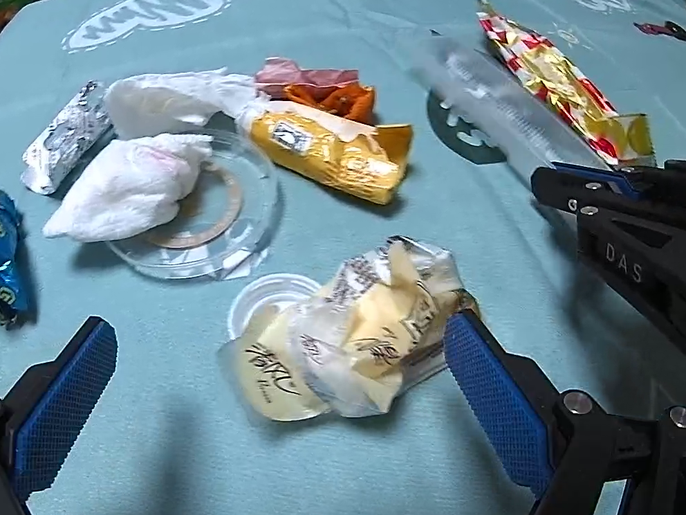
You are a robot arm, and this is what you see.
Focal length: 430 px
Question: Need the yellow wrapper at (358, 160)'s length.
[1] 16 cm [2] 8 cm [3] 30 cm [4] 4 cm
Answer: [2]

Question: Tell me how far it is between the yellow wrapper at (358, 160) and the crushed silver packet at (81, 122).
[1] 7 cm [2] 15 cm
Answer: [2]

